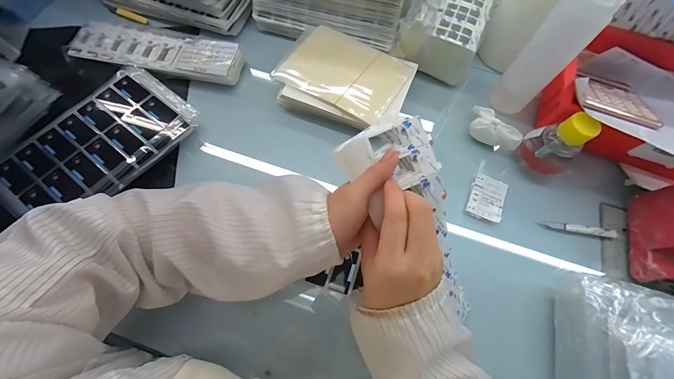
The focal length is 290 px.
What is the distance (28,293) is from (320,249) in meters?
0.213

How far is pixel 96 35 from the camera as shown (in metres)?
0.499

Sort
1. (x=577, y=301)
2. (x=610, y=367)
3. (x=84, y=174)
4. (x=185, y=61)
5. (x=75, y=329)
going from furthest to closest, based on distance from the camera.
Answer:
(x=185, y=61) > (x=84, y=174) > (x=577, y=301) > (x=610, y=367) > (x=75, y=329)

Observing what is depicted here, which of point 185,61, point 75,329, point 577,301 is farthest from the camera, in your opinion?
point 185,61

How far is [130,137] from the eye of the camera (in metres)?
0.428

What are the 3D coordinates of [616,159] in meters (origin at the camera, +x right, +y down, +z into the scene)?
(0.452, -0.048, 0.462)

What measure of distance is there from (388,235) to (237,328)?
0.304 meters

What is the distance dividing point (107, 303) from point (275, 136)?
1.308ft

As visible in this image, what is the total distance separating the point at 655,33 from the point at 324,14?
0.544 meters

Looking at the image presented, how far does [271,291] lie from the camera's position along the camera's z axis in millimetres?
283

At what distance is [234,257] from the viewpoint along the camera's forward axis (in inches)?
10.20

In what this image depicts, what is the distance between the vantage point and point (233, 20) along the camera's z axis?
52.0 cm

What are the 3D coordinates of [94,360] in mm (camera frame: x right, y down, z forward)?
(-216, 152, 253)

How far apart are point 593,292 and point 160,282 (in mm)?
487

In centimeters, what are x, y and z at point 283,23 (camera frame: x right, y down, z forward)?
(-9.9, -30.8, 52.9)

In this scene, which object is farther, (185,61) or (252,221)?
(185,61)

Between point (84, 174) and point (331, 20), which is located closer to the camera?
point (84, 174)

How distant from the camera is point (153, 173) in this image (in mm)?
431

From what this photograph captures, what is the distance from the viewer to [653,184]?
417 mm

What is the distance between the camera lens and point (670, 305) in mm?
331

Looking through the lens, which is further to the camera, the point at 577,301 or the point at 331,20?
the point at 331,20

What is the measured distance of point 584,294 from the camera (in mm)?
341

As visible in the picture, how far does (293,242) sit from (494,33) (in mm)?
528
